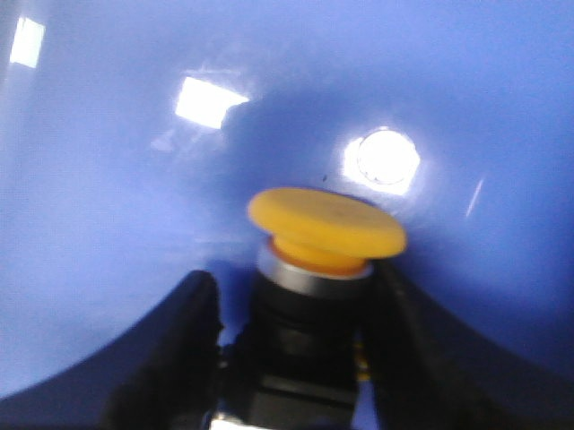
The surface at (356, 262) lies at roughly 11.0 centimetres from the camera.
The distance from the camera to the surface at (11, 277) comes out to 13.4 centimetres.
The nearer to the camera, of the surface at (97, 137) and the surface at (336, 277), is the surface at (336, 277).
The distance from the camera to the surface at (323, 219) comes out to 10.9 centimetres.
